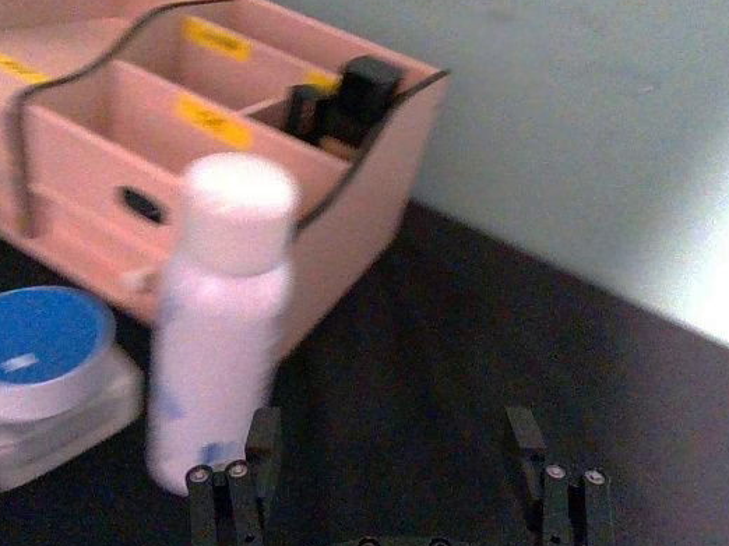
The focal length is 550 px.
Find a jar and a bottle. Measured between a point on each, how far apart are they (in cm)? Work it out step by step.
Jar: pixel (34, 363), depth ≈ 20.7 cm
Bottle: pixel (225, 321), depth ≈ 17.7 cm
Difference in the image plane ≈ 8.3 cm
Depth difference = 20.7 − 17.7 = 3.0 cm
Straight-line distance = √(difference in the image plane² + depth difference²) = √(8.3² + 3.0²) = 8.8 cm
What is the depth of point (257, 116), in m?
0.329
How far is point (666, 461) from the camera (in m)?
0.326
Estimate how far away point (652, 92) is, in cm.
39.6
